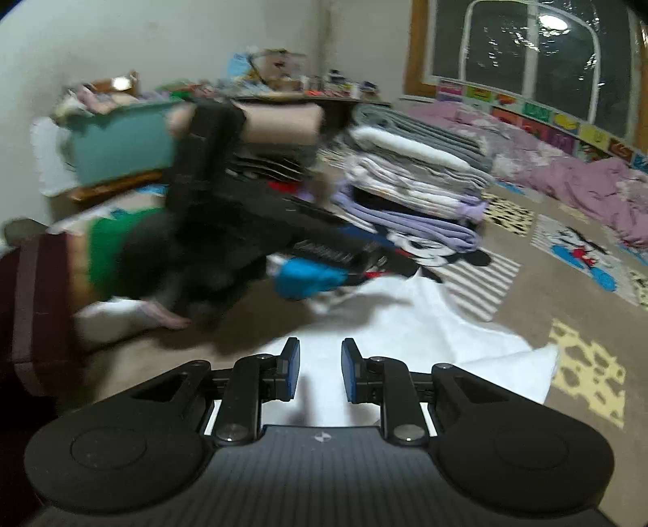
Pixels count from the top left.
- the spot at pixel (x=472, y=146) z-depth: 420 mm
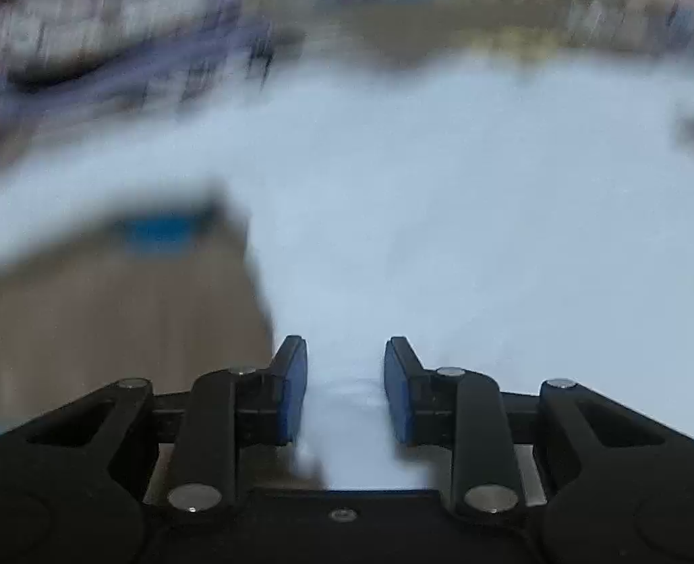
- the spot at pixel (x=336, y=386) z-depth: 162 mm
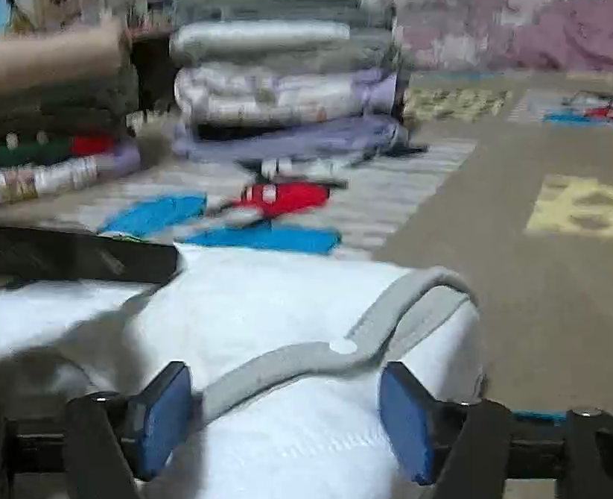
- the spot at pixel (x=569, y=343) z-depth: 226 mm
